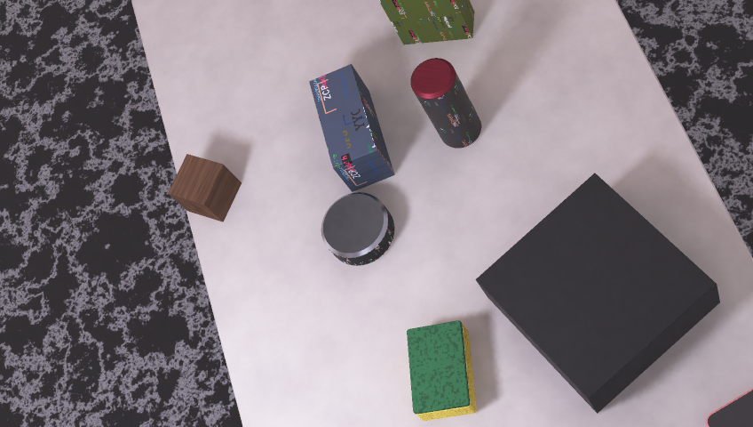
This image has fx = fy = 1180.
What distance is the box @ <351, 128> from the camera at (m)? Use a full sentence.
In camera coordinates, the box @ <351, 128> has a depth of 1.43 meters.
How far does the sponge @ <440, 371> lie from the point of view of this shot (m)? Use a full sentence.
Relative to the camera, the sponge @ <440, 371> sits at a depth of 1.30 meters.
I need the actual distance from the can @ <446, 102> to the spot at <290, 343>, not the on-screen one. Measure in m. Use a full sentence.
The direct distance between the can @ <446, 102> and the spot at <290, 343> works out to 0.34 meters.
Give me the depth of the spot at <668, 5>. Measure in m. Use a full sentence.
The distance between the lens and the spot at <668, 5> is 2.13 meters.
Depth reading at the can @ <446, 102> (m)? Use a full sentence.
The distance between the camera and the can @ <446, 102> comes out to 1.35 meters.
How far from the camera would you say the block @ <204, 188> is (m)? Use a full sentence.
The block @ <204, 188> sits 1.48 meters from the camera.
